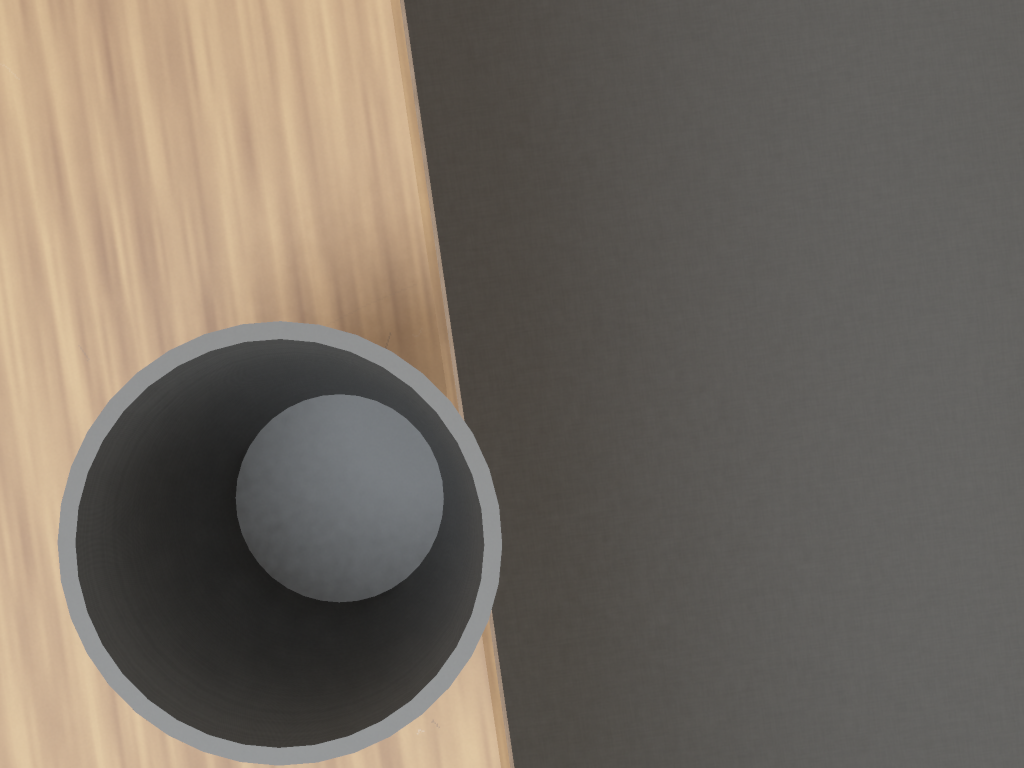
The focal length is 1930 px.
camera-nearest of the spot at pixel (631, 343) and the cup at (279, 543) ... the cup at (279, 543)
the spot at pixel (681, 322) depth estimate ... 113.8 centimeters
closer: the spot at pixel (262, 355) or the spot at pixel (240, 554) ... the spot at pixel (262, 355)
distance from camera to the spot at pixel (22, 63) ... 43.2 centimeters
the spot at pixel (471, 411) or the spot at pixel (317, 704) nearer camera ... the spot at pixel (317, 704)
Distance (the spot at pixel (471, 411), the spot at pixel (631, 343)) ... 10.3 centimeters
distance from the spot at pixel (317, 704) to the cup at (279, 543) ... 8.5 centimeters
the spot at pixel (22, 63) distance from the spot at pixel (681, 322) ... 73.8 centimeters
